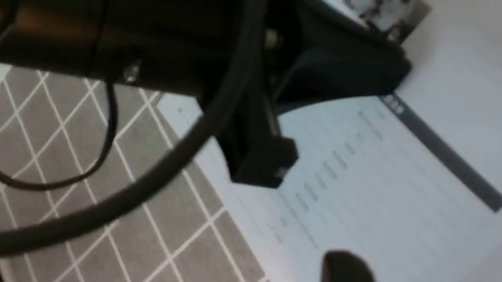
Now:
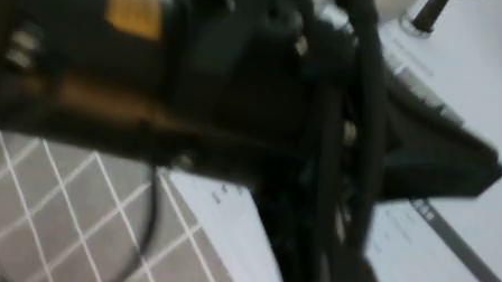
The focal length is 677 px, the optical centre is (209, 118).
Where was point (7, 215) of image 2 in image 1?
[17, 160]
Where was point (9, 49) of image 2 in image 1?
moved
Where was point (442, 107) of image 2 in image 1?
[407, 0]
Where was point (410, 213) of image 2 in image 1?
[380, 109]
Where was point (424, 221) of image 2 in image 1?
[393, 115]
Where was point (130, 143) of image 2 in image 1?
moved
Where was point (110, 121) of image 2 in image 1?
moved
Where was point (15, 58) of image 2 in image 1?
moved
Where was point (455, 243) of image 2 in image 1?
[426, 135]
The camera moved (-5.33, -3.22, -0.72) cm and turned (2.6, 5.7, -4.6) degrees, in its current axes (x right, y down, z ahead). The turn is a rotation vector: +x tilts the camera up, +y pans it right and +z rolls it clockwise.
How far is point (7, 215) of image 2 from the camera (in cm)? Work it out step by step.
Match in image 1: (17, 160)
Lens distortion: small
Corrected for the turn = (17, 160) rotated by (-2.6, -5.7, 4.6) degrees = (-63, 174)
Disparity in x = -63 − 7 = -70 px
Pixels from centre = -63 − 209 = -272 px
Depth = (focal length × move right − pixels from centre × move ahead) / disparity = (677 × (-5.33) − (-272) × (-0.72)) / (-70) = (-3608.41 − 195.84) / (-70) = -3804.25 / (-70) = 54.3 cm
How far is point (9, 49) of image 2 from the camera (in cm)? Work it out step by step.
Match in image 1: it moved, so can't triangulate
Depth ≈ 19.9 cm
